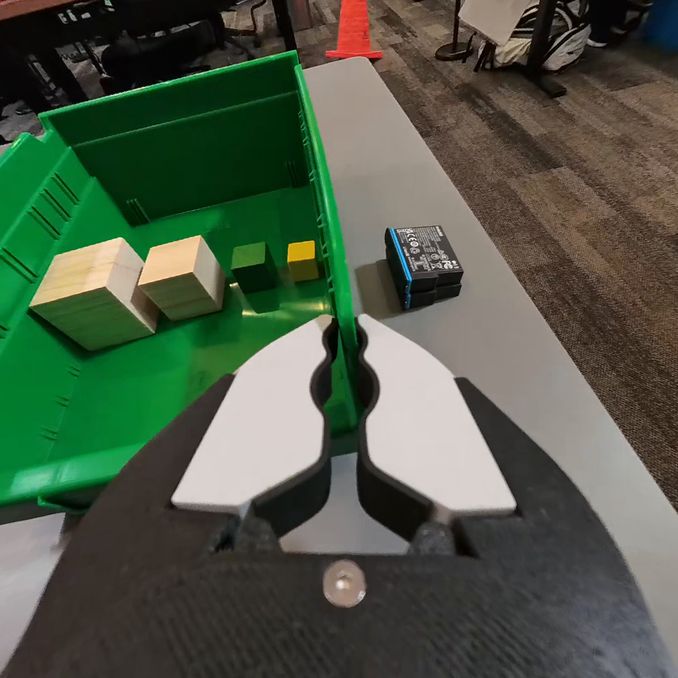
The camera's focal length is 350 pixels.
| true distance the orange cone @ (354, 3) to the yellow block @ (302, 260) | 2920 millimeters |
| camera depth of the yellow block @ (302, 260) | 251 millimeters |
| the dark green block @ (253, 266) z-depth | 252 millimeters |
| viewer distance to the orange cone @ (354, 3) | 2275 millimeters |
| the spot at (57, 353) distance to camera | 237 millimeters |
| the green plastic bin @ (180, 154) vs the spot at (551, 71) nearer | the green plastic bin @ (180, 154) |
